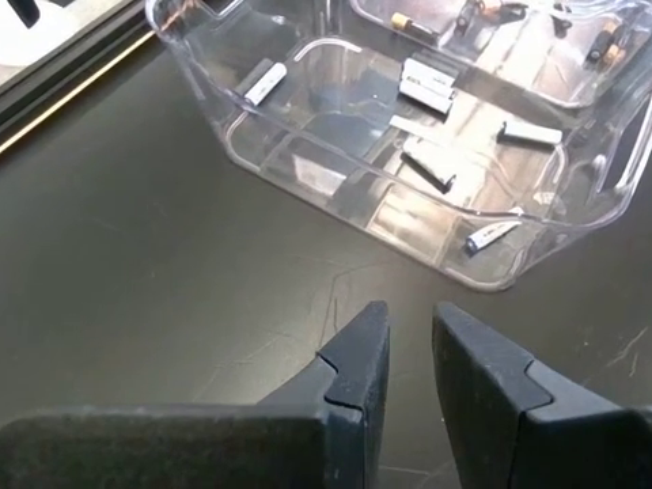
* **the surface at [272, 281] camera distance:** 0.273 m
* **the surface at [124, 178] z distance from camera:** 0.310 m
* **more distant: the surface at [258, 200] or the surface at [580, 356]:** The surface at [258, 200]
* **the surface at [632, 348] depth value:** 0.243 m
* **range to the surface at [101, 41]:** 0.346 m
